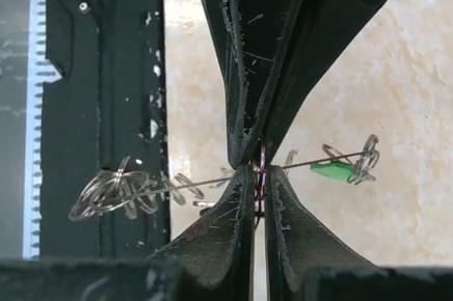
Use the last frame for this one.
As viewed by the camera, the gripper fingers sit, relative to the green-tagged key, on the left.
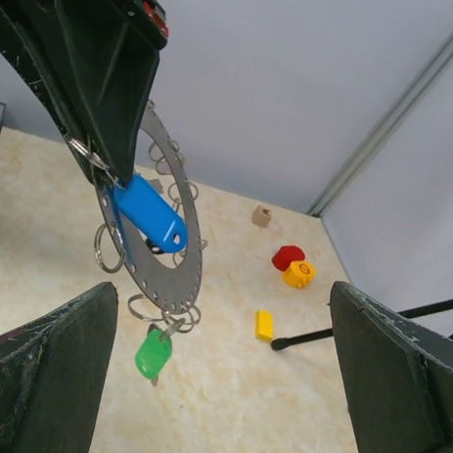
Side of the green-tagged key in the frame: left.
